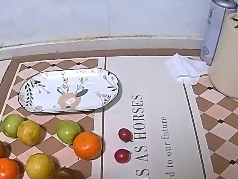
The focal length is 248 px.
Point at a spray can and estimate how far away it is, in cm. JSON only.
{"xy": [219, 24], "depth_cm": 61.0}
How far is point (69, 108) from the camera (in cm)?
61.7
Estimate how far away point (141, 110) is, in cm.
61.9
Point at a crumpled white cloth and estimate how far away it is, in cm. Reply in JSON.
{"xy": [185, 68], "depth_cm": 69.9}
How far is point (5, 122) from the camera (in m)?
0.545
